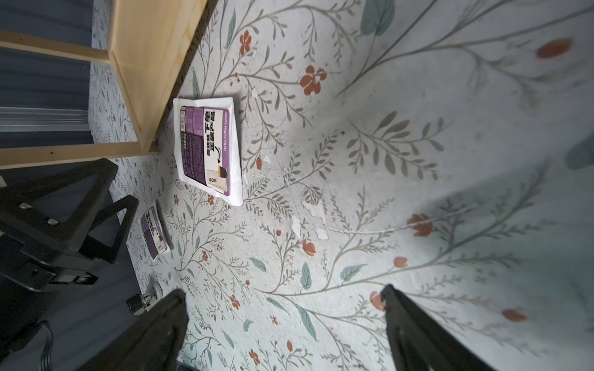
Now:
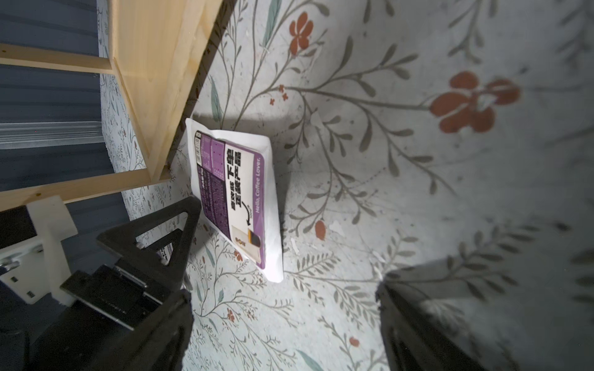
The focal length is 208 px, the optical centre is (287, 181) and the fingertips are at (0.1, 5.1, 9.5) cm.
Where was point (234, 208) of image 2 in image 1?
[209, 154]
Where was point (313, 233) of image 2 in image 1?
[255, 167]
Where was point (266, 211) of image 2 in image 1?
[231, 149]
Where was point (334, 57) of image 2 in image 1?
[261, 56]
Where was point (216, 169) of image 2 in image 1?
[197, 129]
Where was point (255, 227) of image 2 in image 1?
[223, 162]
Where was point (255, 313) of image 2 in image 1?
[222, 244]
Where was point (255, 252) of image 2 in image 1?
[223, 183]
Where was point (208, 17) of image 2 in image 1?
[191, 27]
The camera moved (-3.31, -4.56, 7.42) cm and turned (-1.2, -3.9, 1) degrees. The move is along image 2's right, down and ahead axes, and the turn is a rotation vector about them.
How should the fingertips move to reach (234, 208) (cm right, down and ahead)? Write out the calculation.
Match in image 1: (209, 154)
Lens distortion: small, but non-square pixels can throw off triangulation
Depth ≈ 16.0 cm
Right of the camera ≈ -4.1 cm
Down from the camera ≈ 1.9 cm
From the fingertips = (right, down, depth) - fingertips = (-4.1, 1.9, 16.0) - (0.1, 5.1, 9.5) = (-4.2, -3.2, 6.5) cm
Would closing now pinch that exact spot? no
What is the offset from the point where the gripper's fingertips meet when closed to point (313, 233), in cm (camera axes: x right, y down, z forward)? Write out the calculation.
Match in image 1: (255, 167)
Lens distortion: small
Without the rotation = (255, 167) rotated by (1.2, 3.9, -1) degrees = (269, 163)
Shift in y = 163 - 233 = -70 px
Pixels from centre = 163 - 181 = -18 px
Depth = (focal length × move down - pixels from centre × move ahead) / shift = (208 × (-4.56) - (-18) × 7.42) / (-70) = (-948.48 - (-133.56)) / (-70) = -814.92 / (-70) = 11.6 cm
Right of the camera ≈ 1.4 cm
Down from the camera ≈ 2.7 cm
From the fingertips = (right, down, depth) - fingertips = (1.4, 2.7, 11.6) - (0.1, 5.1, 9.5) = (1.3, -2.4, 2.1) cm
Would closing now pinch that exact spot? no
